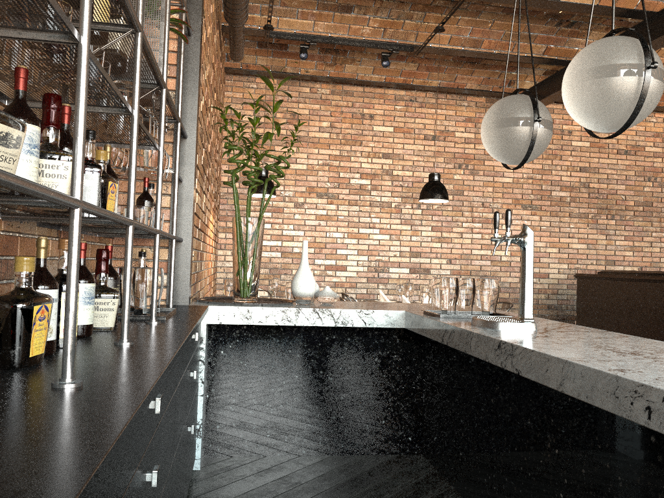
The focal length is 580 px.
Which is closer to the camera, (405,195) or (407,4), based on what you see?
(407,4)

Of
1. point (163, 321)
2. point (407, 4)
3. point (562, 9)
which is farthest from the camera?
point (407, 4)

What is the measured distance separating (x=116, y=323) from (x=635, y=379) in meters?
1.73

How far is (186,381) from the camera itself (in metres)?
2.35

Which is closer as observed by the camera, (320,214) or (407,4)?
(407,4)

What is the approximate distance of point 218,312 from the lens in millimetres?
3180

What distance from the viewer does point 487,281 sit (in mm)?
3076

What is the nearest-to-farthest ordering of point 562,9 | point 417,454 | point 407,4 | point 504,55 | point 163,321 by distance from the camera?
point 163,321 < point 417,454 < point 562,9 < point 407,4 < point 504,55

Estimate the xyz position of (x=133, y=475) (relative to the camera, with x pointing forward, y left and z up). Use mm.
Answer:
(1170, 404, -461)

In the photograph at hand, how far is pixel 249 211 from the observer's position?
367 centimetres

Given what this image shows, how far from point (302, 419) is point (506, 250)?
1.66 meters

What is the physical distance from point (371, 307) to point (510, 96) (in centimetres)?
145

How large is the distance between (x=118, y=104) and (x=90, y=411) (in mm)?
999

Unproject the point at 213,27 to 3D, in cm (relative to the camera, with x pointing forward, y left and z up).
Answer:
(441, 91, 170)

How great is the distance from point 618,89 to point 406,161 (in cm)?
579

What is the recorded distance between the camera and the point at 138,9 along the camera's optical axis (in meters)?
1.69

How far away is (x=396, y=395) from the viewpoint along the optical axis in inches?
139

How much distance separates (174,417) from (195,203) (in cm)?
176

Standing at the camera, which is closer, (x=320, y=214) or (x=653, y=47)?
(x=653, y=47)

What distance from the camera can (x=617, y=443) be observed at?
176cm

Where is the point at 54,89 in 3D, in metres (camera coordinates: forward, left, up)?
(1.52, 0.74, 0.42)

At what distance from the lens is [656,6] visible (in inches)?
199

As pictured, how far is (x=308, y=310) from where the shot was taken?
3.26 meters
